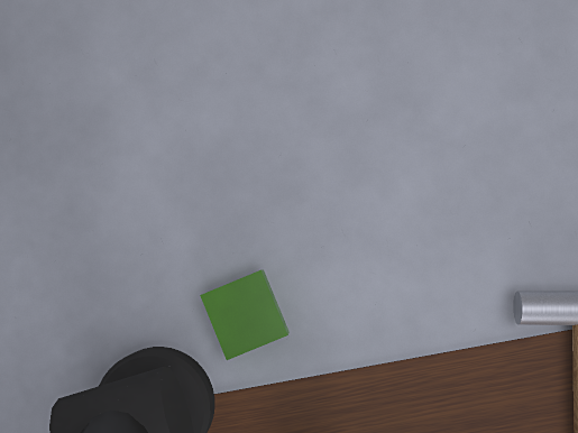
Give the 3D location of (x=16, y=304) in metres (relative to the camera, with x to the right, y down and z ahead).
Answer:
(-0.231, 0.075, 0.622)

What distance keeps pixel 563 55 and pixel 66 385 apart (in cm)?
49.3

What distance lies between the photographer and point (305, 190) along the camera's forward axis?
618 mm

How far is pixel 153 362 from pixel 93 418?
0.111 meters

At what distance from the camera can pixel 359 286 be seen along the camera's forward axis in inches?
24.05

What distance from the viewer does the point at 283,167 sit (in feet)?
2.032

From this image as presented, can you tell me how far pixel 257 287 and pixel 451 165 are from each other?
0.188 meters

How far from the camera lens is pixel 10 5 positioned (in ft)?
2.091

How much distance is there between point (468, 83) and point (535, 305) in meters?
0.188

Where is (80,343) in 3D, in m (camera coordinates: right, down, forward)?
(-0.175, 0.107, 0.617)

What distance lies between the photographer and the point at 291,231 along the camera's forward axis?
61.6 centimetres

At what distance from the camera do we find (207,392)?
0.578 metres

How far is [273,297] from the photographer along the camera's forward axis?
593 millimetres

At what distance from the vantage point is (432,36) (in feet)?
2.037

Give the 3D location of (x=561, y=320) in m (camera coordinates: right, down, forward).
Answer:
(0.211, 0.080, 0.578)

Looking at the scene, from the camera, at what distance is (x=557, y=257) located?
60.6 cm
